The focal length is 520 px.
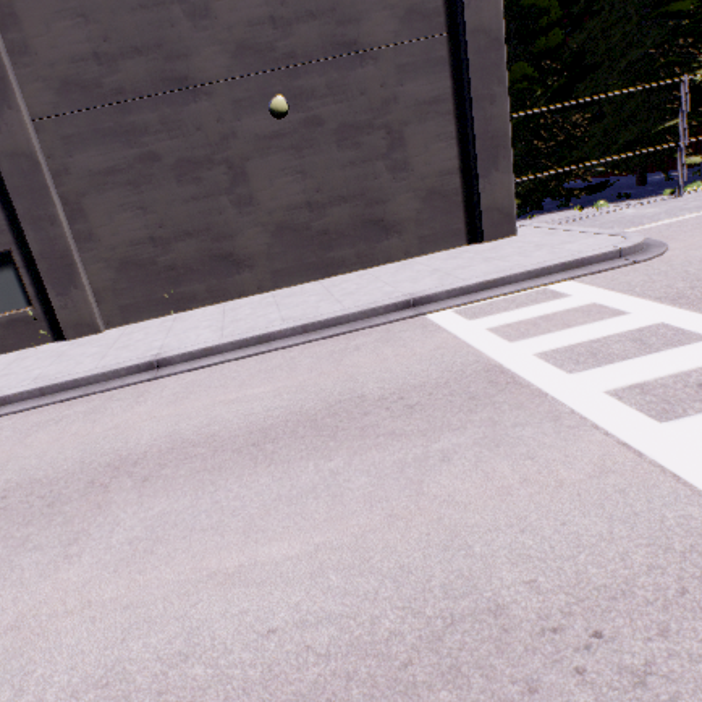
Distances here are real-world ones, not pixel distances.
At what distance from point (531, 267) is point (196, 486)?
7.92m

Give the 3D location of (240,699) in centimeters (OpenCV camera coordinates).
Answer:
(-67, 210, 297)

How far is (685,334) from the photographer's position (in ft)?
23.0

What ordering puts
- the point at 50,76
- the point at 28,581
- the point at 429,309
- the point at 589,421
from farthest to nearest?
the point at 50,76 → the point at 429,309 → the point at 589,421 → the point at 28,581

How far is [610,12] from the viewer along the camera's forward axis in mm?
16670

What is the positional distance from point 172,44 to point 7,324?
767 cm

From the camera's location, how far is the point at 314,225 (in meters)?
13.2

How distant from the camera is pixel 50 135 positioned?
447 inches

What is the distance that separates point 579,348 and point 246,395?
4.63 m

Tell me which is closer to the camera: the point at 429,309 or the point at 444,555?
the point at 444,555

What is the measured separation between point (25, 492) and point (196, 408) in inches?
96.3

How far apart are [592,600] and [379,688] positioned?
1451 mm

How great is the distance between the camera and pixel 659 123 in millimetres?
16910

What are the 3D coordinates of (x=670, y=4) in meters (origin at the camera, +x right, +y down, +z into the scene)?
(8.54, -9.33, 15.32)

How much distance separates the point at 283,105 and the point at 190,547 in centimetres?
1070

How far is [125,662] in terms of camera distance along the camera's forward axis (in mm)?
3333

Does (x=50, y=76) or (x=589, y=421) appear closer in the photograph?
(x=589, y=421)

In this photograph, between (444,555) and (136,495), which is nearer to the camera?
(444,555)

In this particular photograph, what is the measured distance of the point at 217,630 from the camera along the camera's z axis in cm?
349

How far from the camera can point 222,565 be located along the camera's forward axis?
162 inches

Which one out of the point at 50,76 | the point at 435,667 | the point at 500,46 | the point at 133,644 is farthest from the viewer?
the point at 500,46

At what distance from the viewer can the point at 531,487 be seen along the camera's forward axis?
14.7ft

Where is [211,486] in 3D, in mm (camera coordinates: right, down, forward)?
(-1503, 1447, 5328)
